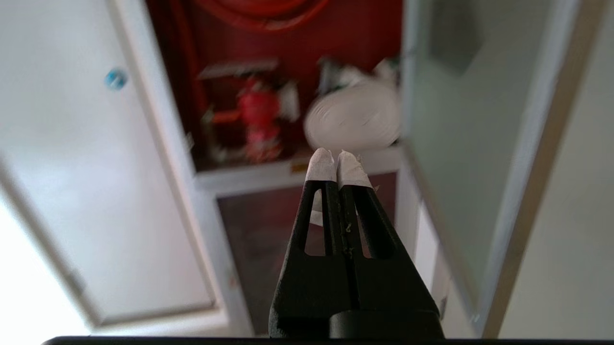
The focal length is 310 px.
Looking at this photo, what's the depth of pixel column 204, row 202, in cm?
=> About 92.6 centimetres from the camera.
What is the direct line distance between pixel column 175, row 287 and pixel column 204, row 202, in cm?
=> Just about 65.0 centimetres.
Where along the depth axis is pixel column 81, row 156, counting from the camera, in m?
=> 1.042 metres or so.
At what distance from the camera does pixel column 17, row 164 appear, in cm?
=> I'd say 103.2 centimetres.
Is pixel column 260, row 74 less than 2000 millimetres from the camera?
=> yes
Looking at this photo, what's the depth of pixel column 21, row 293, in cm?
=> 124.5 centimetres from the camera.
